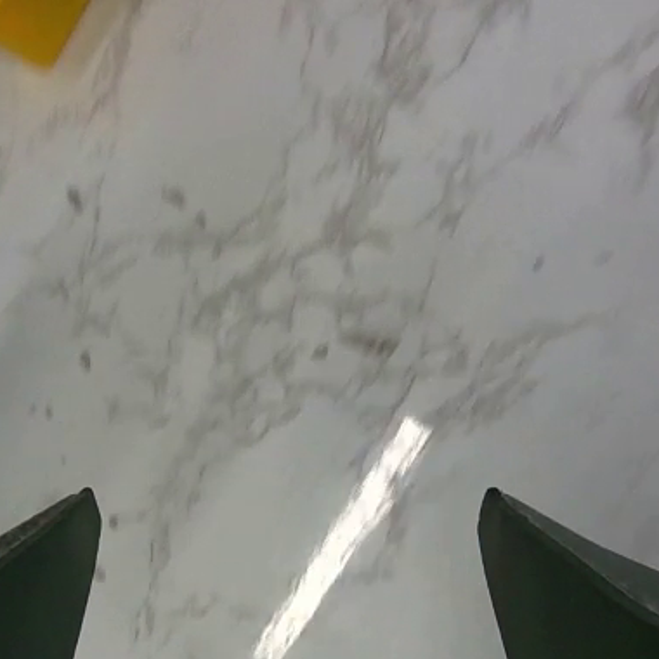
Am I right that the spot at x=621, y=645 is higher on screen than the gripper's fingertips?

No.

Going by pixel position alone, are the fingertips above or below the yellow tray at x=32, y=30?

The fingertips appear below the yellow tray at x=32, y=30 in the photo.

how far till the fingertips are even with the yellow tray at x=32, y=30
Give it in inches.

Around 12.0 in to go.

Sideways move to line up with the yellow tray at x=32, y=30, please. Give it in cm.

Around 13.6 cm to the left.

